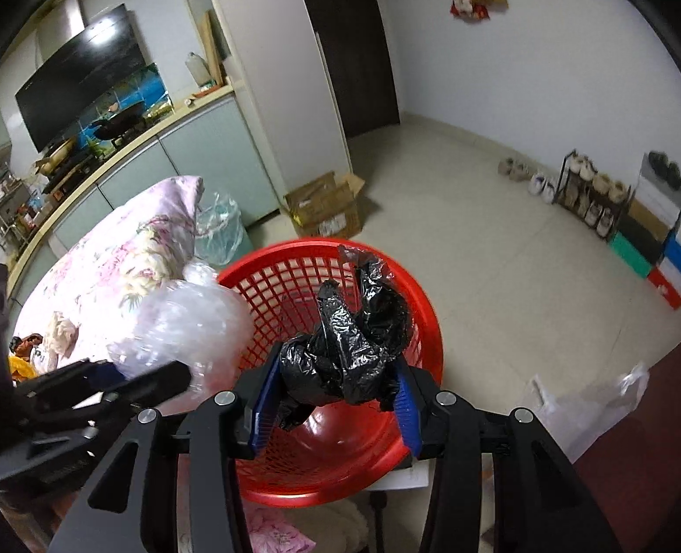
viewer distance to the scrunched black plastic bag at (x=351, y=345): 9.3 cm
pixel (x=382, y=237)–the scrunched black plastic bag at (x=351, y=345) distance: 110.7 cm
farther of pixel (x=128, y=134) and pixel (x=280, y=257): Pixel (x=128, y=134)
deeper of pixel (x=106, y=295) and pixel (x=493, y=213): Pixel (x=493, y=213)
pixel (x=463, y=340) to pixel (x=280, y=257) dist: 75.7 cm
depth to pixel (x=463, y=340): 79.8 cm
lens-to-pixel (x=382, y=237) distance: 116.8 cm
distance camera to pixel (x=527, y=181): 123.8 cm
